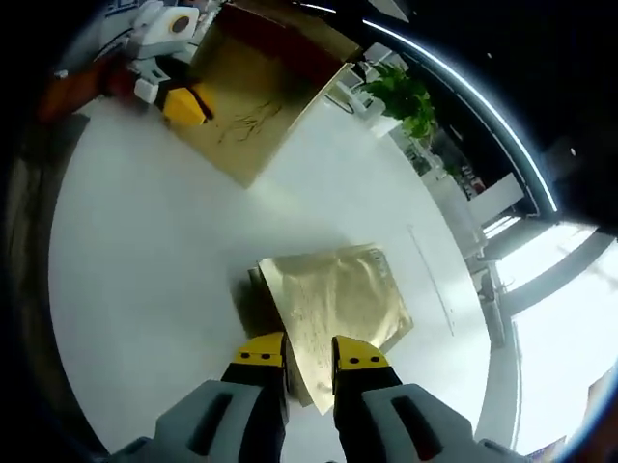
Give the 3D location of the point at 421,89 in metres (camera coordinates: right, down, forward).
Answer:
(0.381, -0.547, 0.537)

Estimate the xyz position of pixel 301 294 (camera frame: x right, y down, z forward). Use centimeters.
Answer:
(-1.2, 4.2, 14.8)

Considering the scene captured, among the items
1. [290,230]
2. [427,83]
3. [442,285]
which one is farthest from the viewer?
[427,83]

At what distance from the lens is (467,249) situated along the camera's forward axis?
0.871 meters

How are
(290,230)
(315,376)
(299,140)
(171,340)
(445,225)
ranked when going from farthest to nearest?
(445,225) → (299,140) → (290,230) → (315,376) → (171,340)

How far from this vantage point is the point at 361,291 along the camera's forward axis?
0.622 feet

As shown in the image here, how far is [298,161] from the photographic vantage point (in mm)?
285

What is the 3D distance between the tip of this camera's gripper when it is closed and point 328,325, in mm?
27

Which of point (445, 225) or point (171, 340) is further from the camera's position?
point (445, 225)

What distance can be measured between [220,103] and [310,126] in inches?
10.88

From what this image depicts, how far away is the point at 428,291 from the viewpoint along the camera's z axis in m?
0.362

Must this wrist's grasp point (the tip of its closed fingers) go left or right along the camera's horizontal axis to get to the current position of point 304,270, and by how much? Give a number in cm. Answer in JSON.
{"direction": "left", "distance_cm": 2.2}

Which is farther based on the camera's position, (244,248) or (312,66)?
(244,248)

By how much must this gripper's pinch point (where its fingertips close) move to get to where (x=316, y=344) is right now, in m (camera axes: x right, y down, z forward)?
(-0.013, 0.023, 0.007)

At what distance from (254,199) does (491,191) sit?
5312 mm

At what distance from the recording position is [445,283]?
46.1 centimetres

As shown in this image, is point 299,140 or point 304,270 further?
point 299,140

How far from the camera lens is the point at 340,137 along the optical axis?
1.495 feet

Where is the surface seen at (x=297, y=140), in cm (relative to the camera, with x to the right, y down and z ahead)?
(-3.3, -16.2, 31.6)

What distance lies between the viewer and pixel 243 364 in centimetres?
7.3

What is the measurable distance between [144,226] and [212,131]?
0.106 metres

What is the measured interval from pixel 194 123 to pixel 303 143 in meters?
0.211

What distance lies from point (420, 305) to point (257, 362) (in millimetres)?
324

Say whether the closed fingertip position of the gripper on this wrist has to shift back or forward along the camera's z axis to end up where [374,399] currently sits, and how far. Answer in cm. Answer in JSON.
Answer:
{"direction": "back", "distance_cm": 7.8}

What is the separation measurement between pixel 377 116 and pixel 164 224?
827 mm

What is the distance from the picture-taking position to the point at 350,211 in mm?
304

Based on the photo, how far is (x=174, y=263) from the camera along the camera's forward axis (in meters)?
0.121
